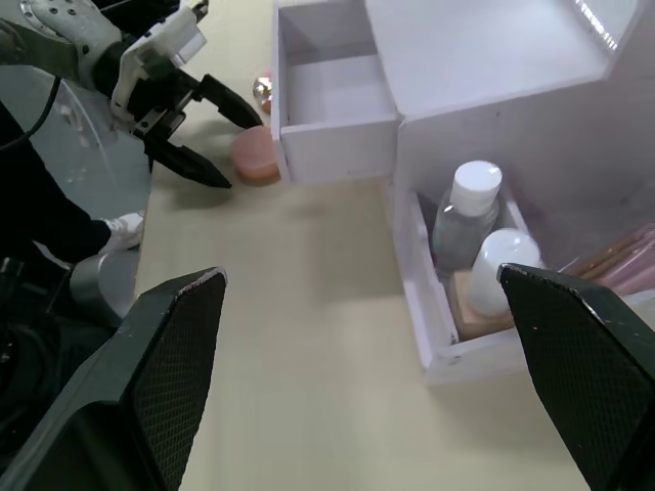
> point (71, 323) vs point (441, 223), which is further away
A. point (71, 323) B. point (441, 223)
A
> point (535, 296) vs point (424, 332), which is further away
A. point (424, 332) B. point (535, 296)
A
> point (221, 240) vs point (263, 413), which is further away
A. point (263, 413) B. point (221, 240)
B
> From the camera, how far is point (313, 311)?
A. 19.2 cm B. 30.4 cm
B
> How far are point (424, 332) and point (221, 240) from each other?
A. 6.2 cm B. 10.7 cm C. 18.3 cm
C
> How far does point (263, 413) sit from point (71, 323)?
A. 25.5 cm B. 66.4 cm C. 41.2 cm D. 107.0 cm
A
